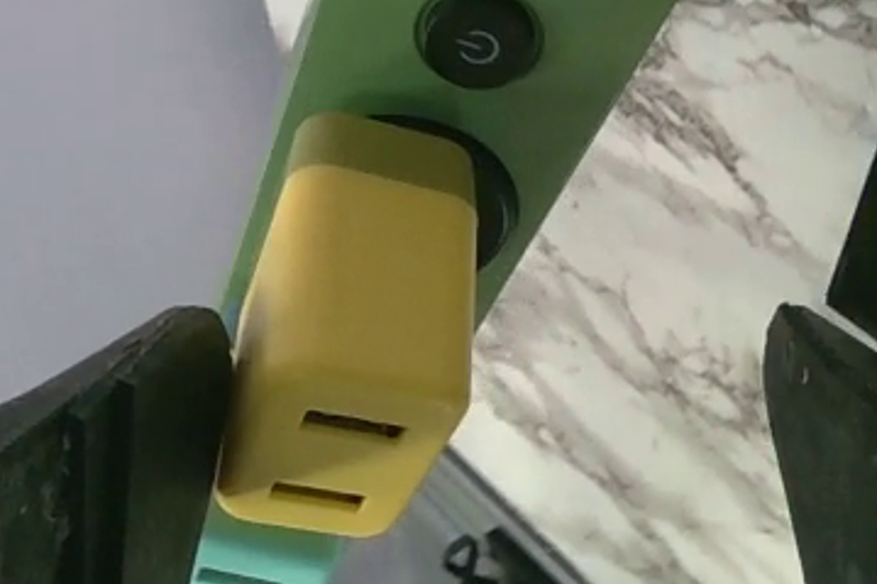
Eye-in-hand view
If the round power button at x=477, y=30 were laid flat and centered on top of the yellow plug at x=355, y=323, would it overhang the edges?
No.
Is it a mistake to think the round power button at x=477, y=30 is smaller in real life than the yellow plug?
No.
